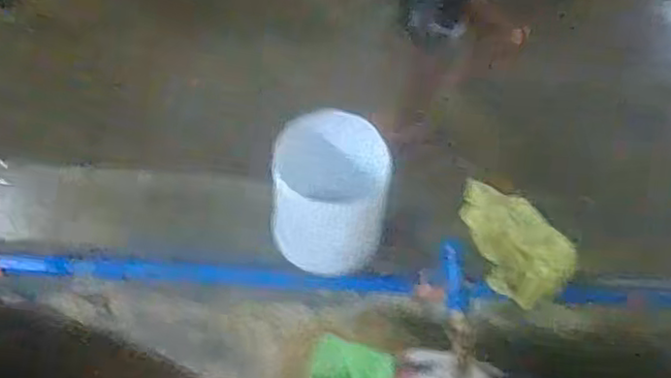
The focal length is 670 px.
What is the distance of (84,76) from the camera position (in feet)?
8.51

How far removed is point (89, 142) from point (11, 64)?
0.41 m

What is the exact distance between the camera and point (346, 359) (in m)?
0.92

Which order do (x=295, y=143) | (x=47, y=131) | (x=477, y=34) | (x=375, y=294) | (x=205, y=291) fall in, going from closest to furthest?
(x=295, y=143) < (x=375, y=294) < (x=205, y=291) < (x=477, y=34) < (x=47, y=131)

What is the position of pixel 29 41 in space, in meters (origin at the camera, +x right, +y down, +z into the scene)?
(-1.117, -0.540, 2.441)

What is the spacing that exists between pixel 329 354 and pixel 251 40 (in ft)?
6.92

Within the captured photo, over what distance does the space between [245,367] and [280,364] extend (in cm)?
10.9

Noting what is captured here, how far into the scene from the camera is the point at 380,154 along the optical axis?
0.86 metres

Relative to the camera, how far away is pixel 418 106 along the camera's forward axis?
185.8 centimetres

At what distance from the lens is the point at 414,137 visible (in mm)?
1905

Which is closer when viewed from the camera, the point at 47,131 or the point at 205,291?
the point at 205,291

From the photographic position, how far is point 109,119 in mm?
2657

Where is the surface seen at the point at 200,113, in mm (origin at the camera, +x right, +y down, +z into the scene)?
(-567, -315, 2805)

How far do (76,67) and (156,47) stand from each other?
318mm

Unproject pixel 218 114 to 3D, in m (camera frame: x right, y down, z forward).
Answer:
(-0.491, -0.312, 2.809)

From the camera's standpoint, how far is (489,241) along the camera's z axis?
972mm

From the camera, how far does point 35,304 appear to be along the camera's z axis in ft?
3.58

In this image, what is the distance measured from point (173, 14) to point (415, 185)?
134.3cm

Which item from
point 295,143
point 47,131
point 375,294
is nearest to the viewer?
point 295,143

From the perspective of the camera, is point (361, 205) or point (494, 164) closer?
point (361, 205)

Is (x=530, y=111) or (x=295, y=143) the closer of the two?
(x=295, y=143)

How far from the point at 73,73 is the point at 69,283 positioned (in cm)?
169.3

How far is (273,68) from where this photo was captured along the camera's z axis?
111.33 inches
